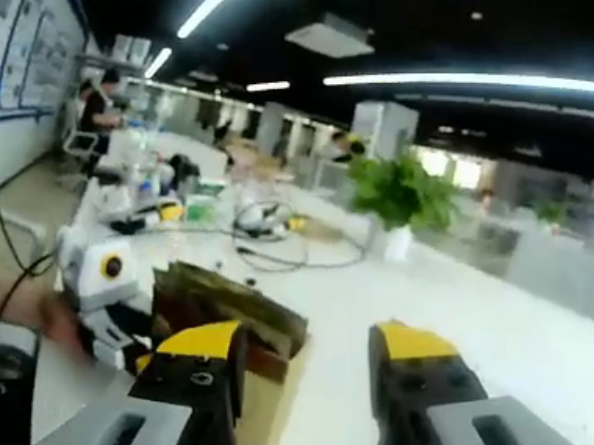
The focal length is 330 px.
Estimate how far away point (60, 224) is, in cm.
241.5
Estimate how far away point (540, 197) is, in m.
4.173
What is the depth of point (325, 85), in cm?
549.0
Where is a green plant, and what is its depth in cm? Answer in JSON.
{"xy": [394, 191], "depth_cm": 89.7}
